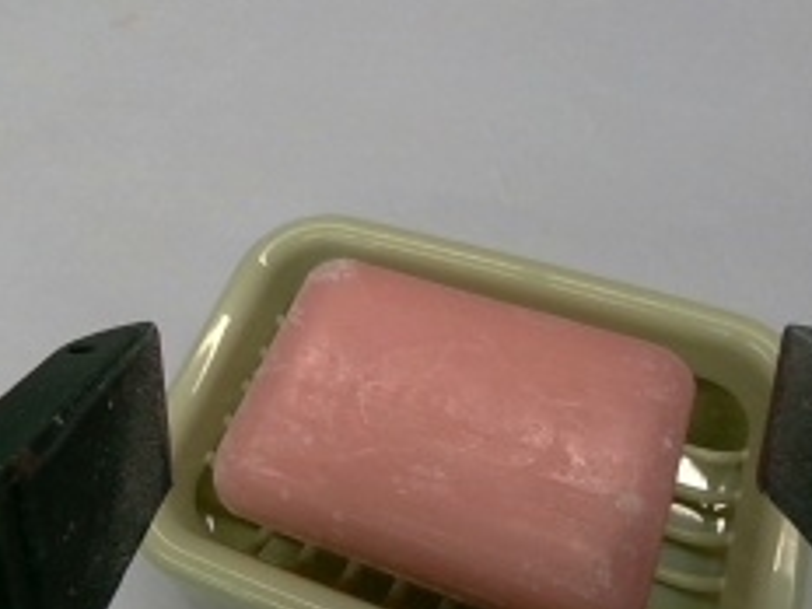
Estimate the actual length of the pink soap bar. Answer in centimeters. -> 7.4 centimeters
